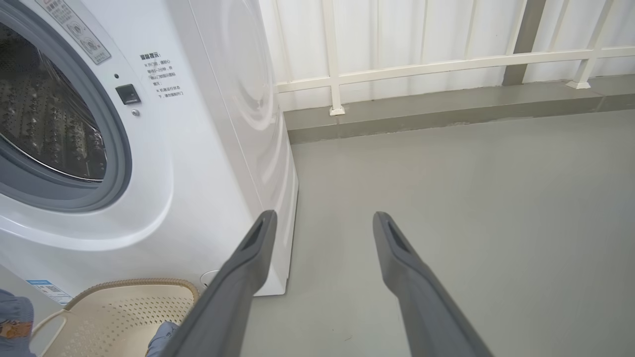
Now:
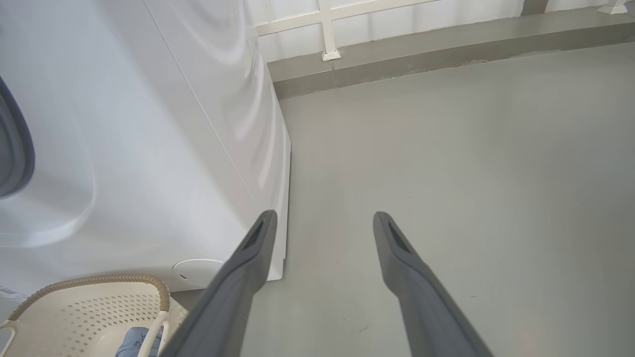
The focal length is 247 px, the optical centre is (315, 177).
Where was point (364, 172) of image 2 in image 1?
[358, 212]
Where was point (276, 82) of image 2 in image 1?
[289, 130]
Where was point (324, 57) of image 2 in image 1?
[331, 113]
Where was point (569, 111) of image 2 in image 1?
[534, 170]
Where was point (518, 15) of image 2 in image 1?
[499, 84]
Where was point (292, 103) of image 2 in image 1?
[302, 149]
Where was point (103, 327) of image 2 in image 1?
[130, 326]
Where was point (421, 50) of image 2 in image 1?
[413, 111]
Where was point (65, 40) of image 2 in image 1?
[182, 125]
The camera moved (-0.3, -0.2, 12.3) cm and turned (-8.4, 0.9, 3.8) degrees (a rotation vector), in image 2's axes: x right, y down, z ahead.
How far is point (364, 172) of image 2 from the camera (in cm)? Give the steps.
Same point in image 1: (358, 212)
Lens distortion: small
With the camera's turn undone = (358, 212) rotated by (8.4, -0.9, -3.8) degrees = (355, 173)
Disparity in x = 355 - 364 = -9 px, too small to triangulate
Depth ≈ 58.2 cm
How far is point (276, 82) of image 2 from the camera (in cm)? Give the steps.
Same point in image 1: (289, 130)
Lens distortion: small
With the camera's turn undone = (289, 130) rotated by (8.4, -0.9, -3.8) degrees = (280, 93)
Disparity in y = 93 - 82 = 11 px
Pixels from centre = 93 - 177 = -84 px
Depth = (focal length * move down - pixels from centre * move ahead) / disparity = (247 * (-0.2) - (-84) * 12.3) / 11 = (-49.4 - (-1033.2)) / 11 = 983.8 / 11 = 89.4 cm
